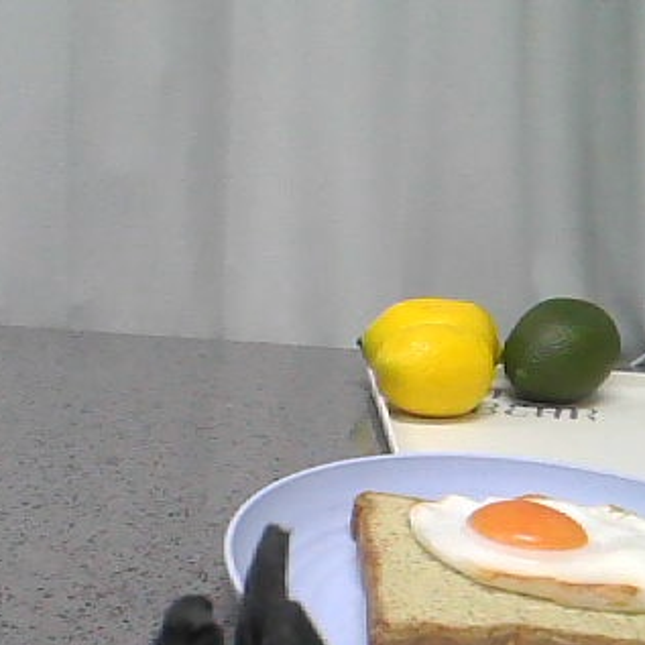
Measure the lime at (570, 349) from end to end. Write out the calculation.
Physical size ≈ 7.1 cm
Opposite edges: (503, 349), (619, 349)
Size in the image = 619 - 503 = 116 px
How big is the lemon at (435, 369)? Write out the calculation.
Physical size ≈ 6.9 cm
Opposite edges: (375, 369), (493, 369)
Size in the image = 493 - 375 = 118 px
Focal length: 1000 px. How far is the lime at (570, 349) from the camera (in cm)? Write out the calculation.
Distance from the camera = focal length · physical size / size in the image = 1000 · 7.1 / 116 = 61.2 cm
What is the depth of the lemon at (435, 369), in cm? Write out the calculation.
Distance from the camera = focal length · physical size / size in the image = 1000 · 6.9 / 118 = 58.5 cm
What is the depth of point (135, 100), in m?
0.728
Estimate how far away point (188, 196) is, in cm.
75.3
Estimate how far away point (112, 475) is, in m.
0.489
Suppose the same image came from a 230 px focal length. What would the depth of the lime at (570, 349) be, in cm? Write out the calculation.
Distance from the camera = focal length · physical size / size in the image = 230 · 7.1 / 116 = 14.1 cm
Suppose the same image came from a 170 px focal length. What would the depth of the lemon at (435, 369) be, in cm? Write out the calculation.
Distance from the camera = focal length · physical size / size in the image = 170 · 6.9 / 118 = 9.9 cm
